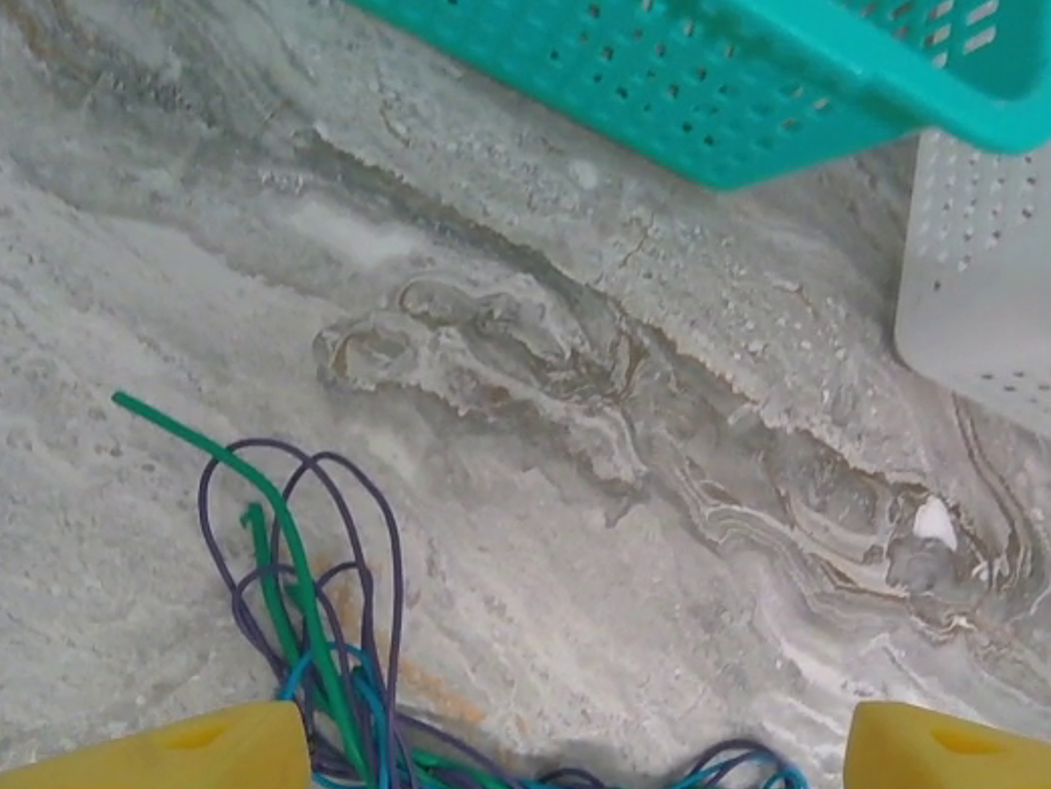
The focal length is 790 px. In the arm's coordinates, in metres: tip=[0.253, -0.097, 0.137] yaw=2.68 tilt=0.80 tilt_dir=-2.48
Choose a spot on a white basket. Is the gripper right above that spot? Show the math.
White basket: pixel (1049, 291)
Going straight down, the gripper lands at: (380, 697)
Error right in the image: about 0.159 m
Error up in the image: about 0.106 m
Image right, in the arm's axes = (cos(yaw), sin(yaw)) = (cos(2.68), sin(2.68)) = (-0.895, 0.445)
Image up, in the arm's axes = (-sin(yaw), cos(yaw)) = (-0.445, -0.895)
Move = error right * image right + error up * image up = 0.159 * (-0.895, 0.445) + 0.106 * (-0.445, -0.895) = (-0.189, -0.024) m
Goal = tip + move = (0.253, -0.097) + (-0.189, -0.024) = (0.064, -0.121) m
Length of the move = sqrt((-0.189)^2 + (-0.024)^2) = 0.191 m
Lined up (within 0.02 m)? 0.191 >= 0.02, so no
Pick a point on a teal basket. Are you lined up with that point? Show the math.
Teal basket: pixel (741, 73)
Going straight down, the gripper lands at: (380, 697)
Error right in the image: about 0.069 m
Error up in the image: about 0.155 m
Image right, in the arm's axes = (cos(yaw), sin(yaw)) = (cos(2.68), sin(2.68)) = (-0.895, 0.445)
Image up, in the arm's axes = (-sin(yaw), cos(yaw)) = (-0.445, -0.895)
Move = error right * image right + error up * image up = 0.069 * (-0.895, 0.445) + 0.155 * (-0.445, -0.895) = (-0.131, -0.108) m
Goal = tip + move = (0.253, -0.097) + (-0.131, -0.108) = (0.122, -0.205) m
Length of the move = sqrt((-0.131)^2 + (-0.108)^2) = 0.170 m
Lined up (within 0.02 m)? 0.170 >= 0.02, so no
